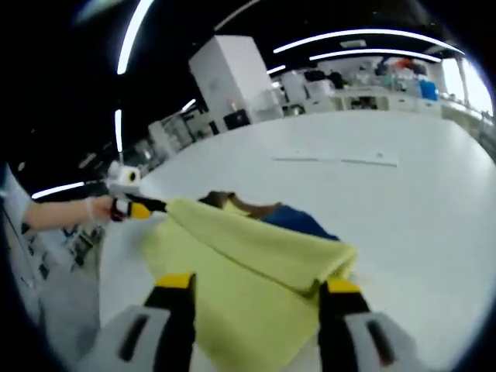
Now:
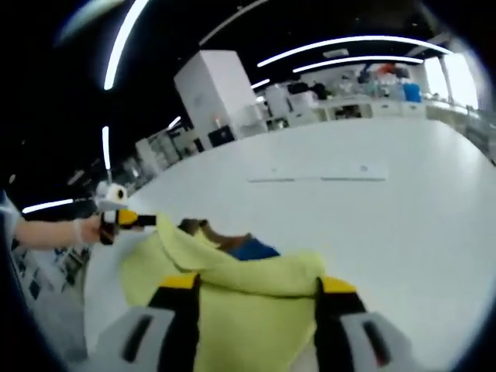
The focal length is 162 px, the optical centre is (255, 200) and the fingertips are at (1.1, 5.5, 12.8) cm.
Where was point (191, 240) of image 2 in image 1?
[218, 213]
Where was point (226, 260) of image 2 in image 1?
[255, 232]
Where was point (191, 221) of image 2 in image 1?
[219, 193]
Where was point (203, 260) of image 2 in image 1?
[230, 232]
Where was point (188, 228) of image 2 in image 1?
[216, 200]
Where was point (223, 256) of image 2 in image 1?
[254, 225]
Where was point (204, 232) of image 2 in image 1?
[234, 203]
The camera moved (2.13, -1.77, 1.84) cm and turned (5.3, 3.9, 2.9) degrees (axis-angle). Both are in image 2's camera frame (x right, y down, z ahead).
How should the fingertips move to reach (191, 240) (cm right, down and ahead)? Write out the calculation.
Match in image 1: (218, 213)
Lens distortion: too large to triangulate
Depth by eye ≈ 22.3 cm
Right of the camera ≈ -9.4 cm
Down from the camera ≈ 6.0 cm
From the fingertips = (right, down, depth) - fingertips = (-9.4, 6.0, 22.3) - (1.1, 5.5, 12.8) = (-10.5, 0.5, 9.5) cm
Between the fingers? no
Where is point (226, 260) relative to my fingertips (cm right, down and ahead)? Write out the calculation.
Match in image 1: (255, 232)
Lens distortion: small
Corrected for the turn = (255, 232) rotated by (-5.3, -3.9, -2.9) degrees = (246, 248)
Shift in x = 246 - 226 = 20 px
Pixels from centre = 246 - 255 = -9 px
Depth = (focal length * move right - pixels from centre * move ahead) / shift = (162 * 2.13 - (-9) * 1.84) / 20 = (345.06 - (-16.56)) / 20 = 361.62 / 20 = 18.1 cm
Right of the camera ≈ -3.4 cm
Down from the camera ≈ 7.2 cm
From the fingertips = (right, down, depth) - fingertips = (-3.4, 7.2, 18.1) - (1.1, 5.5, 12.8) = (-4.5, 1.7, 5.3) cm
Between the fingers? no
